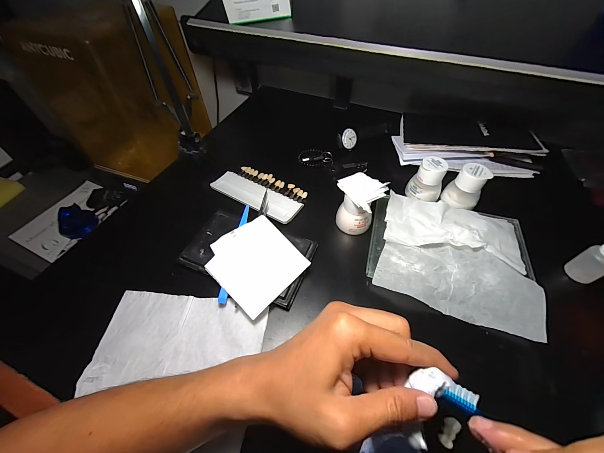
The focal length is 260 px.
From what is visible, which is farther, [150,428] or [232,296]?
[232,296]

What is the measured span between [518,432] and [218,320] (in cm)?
26.0

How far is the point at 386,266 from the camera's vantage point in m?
0.328

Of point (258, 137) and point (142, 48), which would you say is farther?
point (258, 137)

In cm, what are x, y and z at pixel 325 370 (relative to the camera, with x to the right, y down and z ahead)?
(1.5, 9.2, 16.8)

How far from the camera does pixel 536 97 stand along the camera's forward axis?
448mm

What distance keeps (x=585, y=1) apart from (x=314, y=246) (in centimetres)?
52.6

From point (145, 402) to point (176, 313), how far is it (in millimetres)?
118

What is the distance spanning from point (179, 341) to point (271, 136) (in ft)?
1.890

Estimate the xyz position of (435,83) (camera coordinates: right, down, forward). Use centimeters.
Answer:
(26.9, -28.8, 52.9)

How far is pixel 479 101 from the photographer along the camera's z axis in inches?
19.24

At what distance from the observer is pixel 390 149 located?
0.492m

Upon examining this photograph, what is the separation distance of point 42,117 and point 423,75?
86.2cm

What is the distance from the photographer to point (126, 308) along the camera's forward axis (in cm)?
30.2

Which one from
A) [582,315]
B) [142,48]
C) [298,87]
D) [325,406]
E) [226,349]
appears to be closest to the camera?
[325,406]

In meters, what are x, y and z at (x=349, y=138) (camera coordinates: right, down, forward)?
(0.088, -0.162, 0.483)

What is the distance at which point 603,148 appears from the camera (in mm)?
463

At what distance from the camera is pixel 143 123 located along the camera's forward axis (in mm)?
514

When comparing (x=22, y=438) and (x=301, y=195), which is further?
(x=301, y=195)

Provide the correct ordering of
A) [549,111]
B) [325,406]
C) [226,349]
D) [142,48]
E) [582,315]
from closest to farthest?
[325,406] < [226,349] < [582,315] < [142,48] < [549,111]

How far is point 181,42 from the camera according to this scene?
53.9cm

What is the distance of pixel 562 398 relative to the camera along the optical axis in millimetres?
245

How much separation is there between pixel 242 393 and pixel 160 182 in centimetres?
43.6
